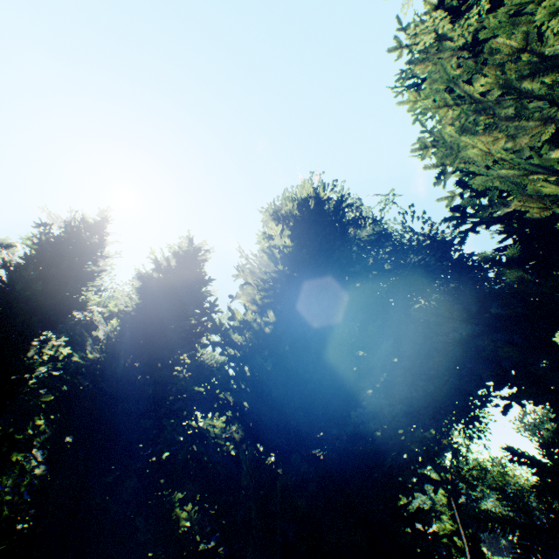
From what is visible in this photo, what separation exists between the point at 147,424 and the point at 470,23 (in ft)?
47.0

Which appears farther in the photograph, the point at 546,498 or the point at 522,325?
the point at 522,325

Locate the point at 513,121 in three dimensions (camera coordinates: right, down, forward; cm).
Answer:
(488, -329, 584)

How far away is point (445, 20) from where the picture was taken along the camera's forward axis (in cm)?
822

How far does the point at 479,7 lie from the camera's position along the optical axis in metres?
7.79

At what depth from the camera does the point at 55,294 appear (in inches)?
397

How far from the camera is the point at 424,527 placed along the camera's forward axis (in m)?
6.23

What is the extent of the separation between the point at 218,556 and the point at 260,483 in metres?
2.31

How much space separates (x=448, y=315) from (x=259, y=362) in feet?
13.8

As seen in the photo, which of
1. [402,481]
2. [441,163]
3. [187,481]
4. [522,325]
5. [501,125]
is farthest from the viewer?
[441,163]

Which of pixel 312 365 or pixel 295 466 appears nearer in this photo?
pixel 295 466

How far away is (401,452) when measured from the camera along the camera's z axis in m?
5.77

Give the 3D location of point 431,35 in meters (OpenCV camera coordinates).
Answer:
(4.59, -7.36, 8.42)

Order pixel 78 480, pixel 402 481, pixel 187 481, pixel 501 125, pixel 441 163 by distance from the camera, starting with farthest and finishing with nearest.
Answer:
pixel 441 163 > pixel 402 481 > pixel 501 125 > pixel 78 480 > pixel 187 481

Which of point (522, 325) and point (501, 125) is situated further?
point (501, 125)

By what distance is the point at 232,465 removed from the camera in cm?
587

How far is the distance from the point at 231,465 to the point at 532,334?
6.05 m

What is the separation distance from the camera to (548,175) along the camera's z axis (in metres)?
3.76

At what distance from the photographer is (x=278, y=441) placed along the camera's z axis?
695 centimetres

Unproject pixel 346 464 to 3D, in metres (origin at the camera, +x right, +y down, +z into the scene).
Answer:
(1.30, 3.60, 5.45)

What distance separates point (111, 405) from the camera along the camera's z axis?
736cm

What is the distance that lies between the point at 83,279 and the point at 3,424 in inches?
702

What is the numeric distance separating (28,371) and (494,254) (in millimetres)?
13546
